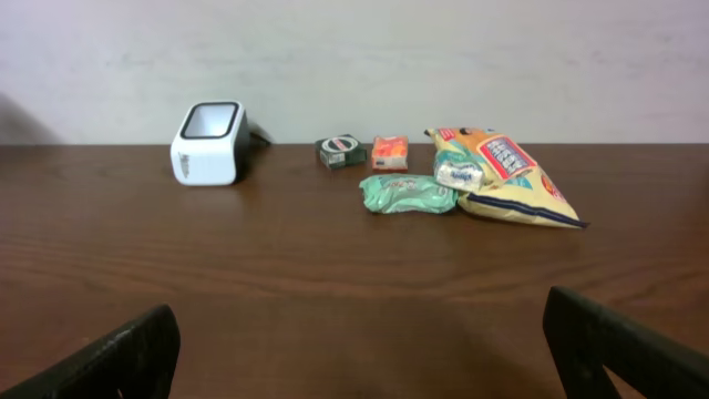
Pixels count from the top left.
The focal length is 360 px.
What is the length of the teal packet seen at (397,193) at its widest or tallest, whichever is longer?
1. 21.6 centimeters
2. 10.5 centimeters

2. 10.5 centimeters

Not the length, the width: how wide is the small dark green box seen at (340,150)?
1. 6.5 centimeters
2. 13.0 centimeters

1. 6.5 centimeters

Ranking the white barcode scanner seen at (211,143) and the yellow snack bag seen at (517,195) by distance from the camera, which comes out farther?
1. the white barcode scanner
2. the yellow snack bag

1. the white barcode scanner

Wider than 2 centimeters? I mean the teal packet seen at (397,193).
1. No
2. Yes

2. Yes

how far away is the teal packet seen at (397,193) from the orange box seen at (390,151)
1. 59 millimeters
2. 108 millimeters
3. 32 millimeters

2. 108 millimeters

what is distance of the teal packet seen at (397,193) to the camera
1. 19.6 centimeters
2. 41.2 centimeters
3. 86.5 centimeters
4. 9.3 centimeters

2. 41.2 centimeters

